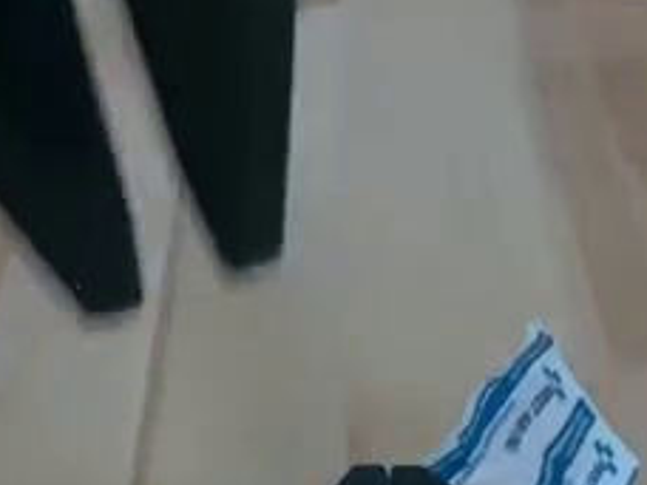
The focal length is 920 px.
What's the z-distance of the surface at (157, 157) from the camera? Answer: 26.5 cm
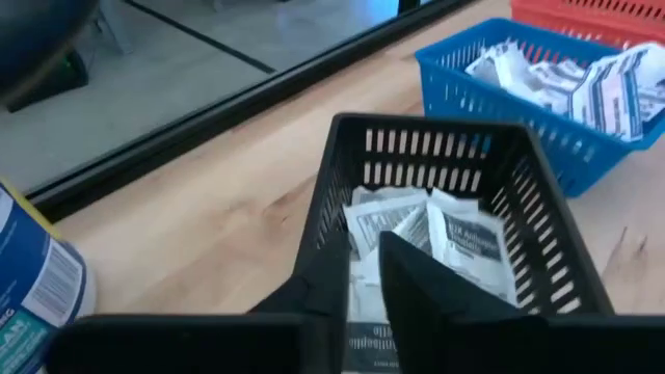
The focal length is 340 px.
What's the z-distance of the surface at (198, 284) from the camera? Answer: 19.4 cm
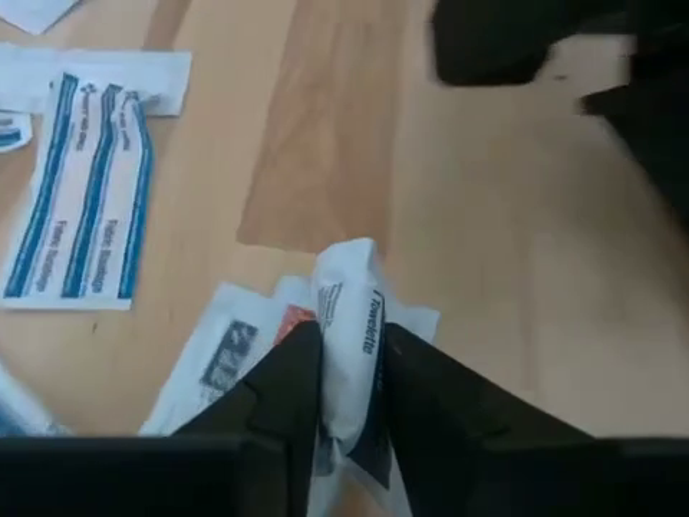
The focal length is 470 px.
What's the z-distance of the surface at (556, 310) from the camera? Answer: 13.6 cm
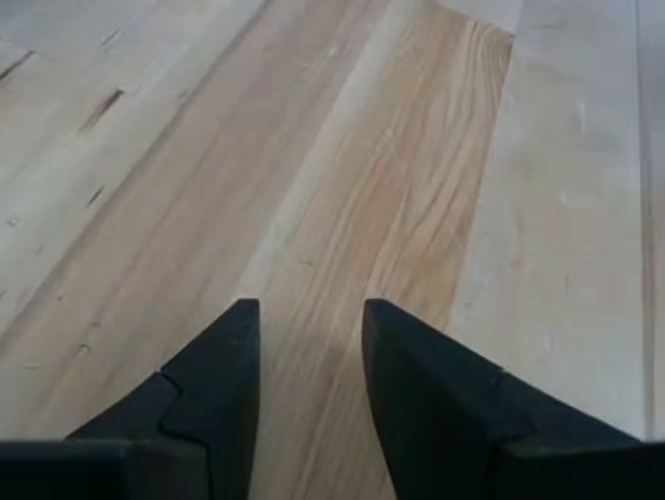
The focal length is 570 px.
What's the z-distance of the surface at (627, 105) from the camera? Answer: 20.1 cm
